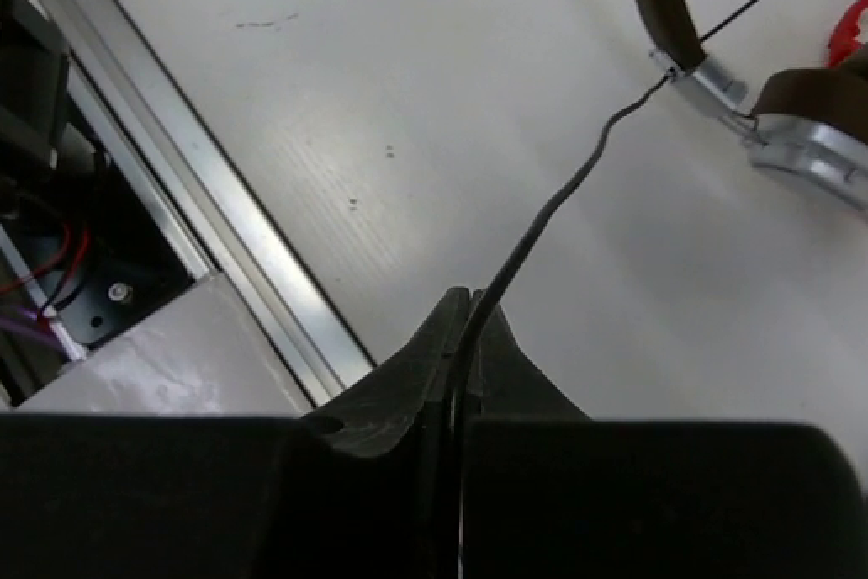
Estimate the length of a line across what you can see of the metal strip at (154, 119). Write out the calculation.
Real size: about 4.0 cm
Edges: (130, 137), (184, 99)
Apparent size = sqrt((184 - 130)^2 + (137 - 99)^2) = 66 px
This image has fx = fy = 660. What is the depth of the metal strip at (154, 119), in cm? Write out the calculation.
Distance from the camera = focal length * real size / apparent size = 660 * 4.0 / 66 = 40.0 cm
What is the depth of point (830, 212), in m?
0.453
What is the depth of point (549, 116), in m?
0.447
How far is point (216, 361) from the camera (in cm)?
36.8
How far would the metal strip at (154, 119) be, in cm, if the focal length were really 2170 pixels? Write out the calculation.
Distance from the camera = focal length * real size / apparent size = 2170 * 4.0 / 66 = 131.5 cm
